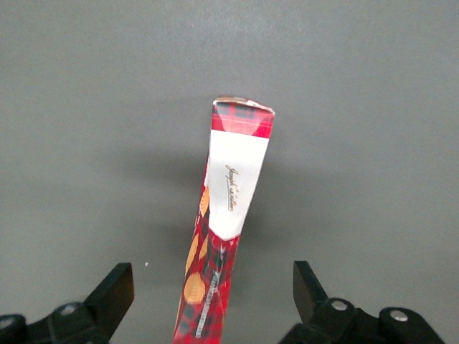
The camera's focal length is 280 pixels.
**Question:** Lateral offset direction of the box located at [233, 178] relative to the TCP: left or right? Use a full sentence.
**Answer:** Relative to the gripper, the box located at [233, 178] is on the right.

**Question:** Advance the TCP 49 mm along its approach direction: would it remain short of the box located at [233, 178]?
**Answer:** no

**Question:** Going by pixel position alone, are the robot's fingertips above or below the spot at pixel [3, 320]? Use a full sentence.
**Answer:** The robot's fingertips appear above the spot at pixel [3, 320] in the picture.

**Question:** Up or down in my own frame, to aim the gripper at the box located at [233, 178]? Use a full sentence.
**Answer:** To aim directly at the box located at [233, 178], the end effector must shift, in its own frame, up.

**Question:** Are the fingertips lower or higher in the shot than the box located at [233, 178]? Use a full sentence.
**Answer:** The fingertips are lower in the shot.

